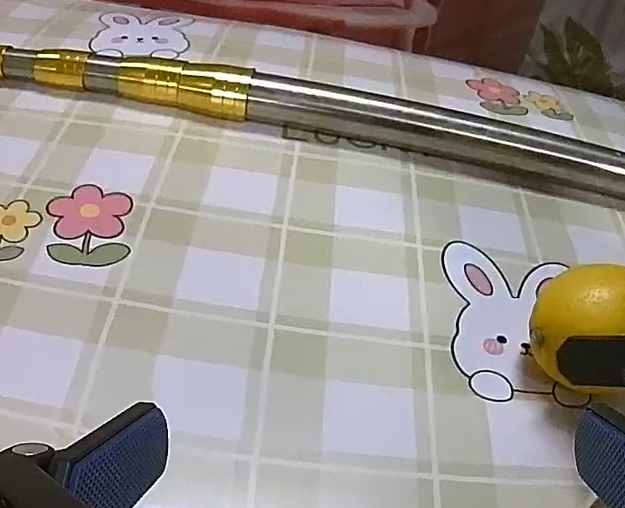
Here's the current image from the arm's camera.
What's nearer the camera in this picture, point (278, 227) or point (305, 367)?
point (305, 367)
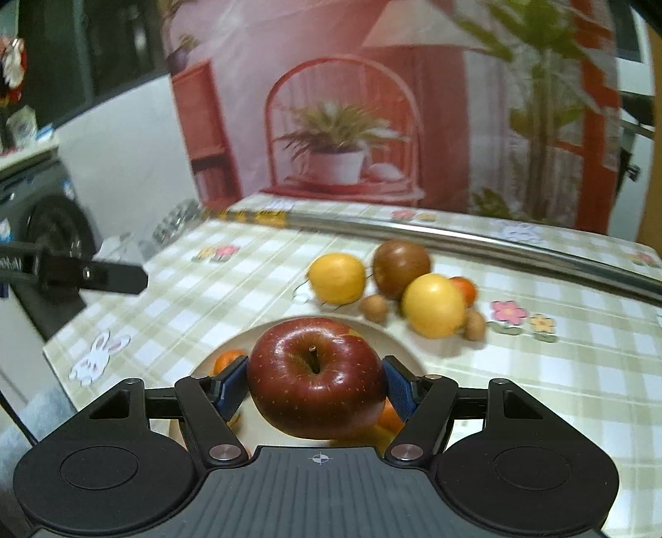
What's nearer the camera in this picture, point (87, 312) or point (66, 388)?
point (66, 388)
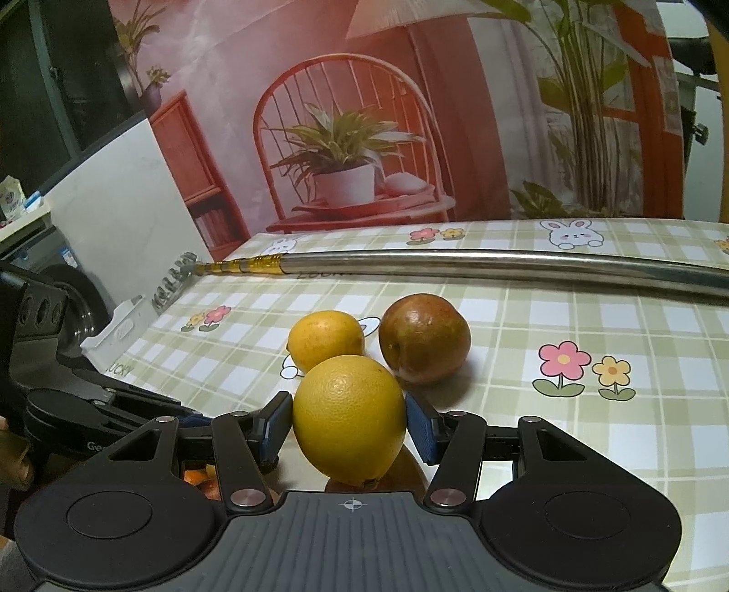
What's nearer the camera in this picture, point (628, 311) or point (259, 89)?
point (628, 311)
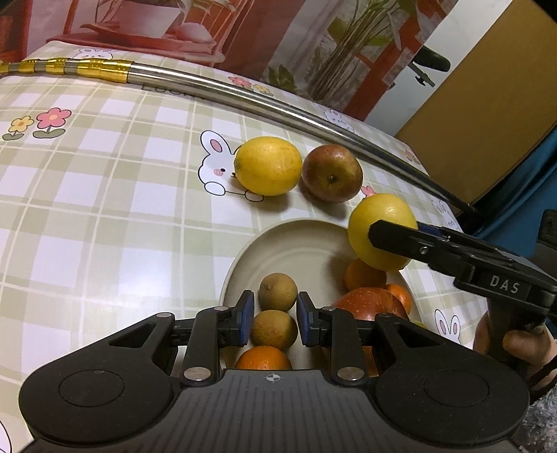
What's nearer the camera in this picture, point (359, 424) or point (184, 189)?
point (359, 424)
